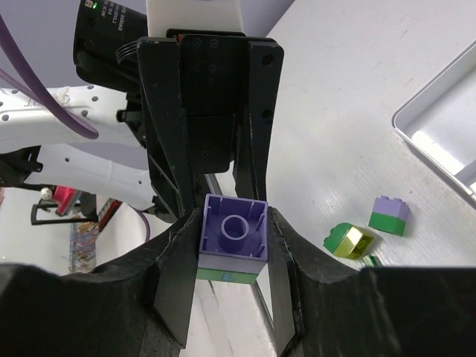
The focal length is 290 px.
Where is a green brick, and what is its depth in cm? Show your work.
Position in the image: (382, 222)
Endpoints: (370, 219), (404, 228)
Apparent span = sqrt((404 - 370)^2 + (228 - 219)^2) = 35 px
Real span: about 4.1 cm
Distance from the camera = focal length * real span / apparent span = 290 * 4.1 / 35 = 34.0 cm
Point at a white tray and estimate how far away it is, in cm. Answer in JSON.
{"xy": [435, 122], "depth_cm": 37.0}
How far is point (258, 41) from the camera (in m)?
0.173
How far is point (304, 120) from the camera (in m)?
0.533
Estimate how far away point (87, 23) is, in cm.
21.2
